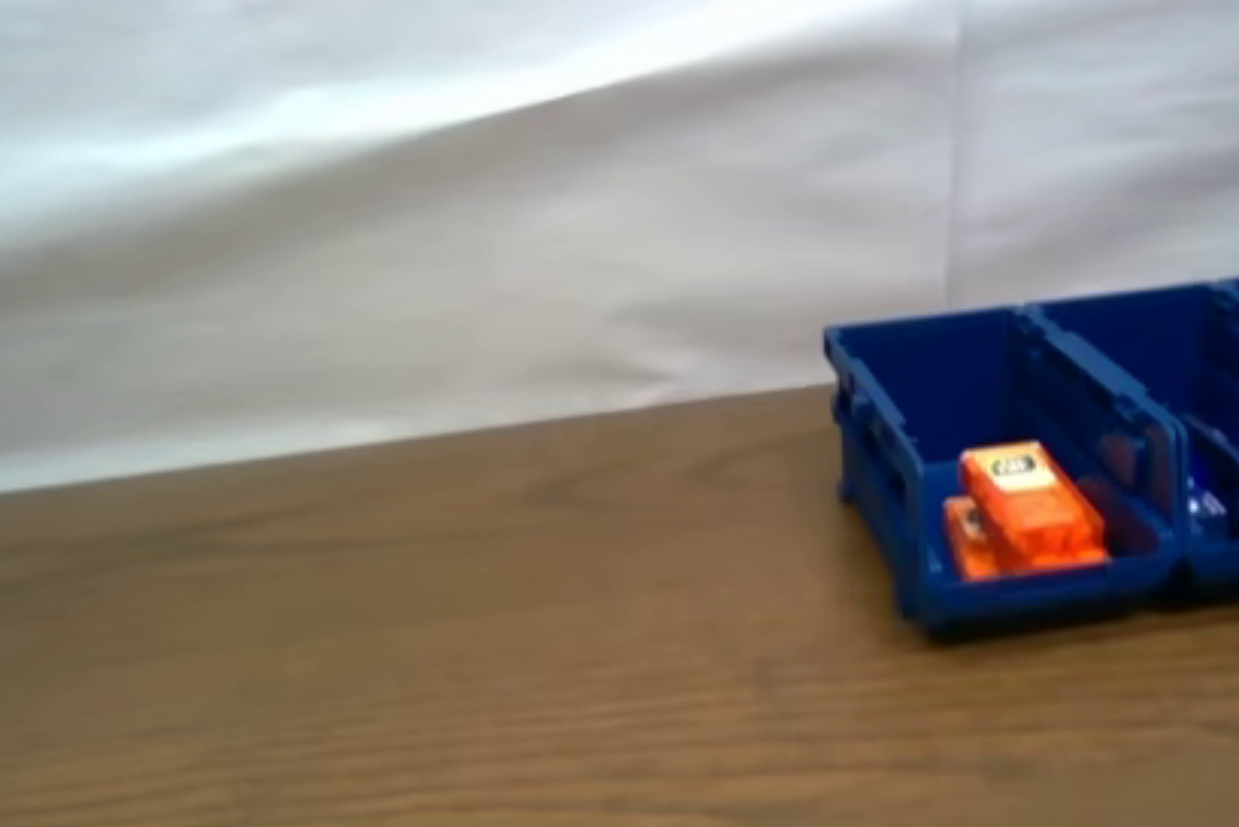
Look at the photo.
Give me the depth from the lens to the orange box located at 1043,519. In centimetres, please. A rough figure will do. ~38 cm
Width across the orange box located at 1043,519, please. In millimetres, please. ~41 mm
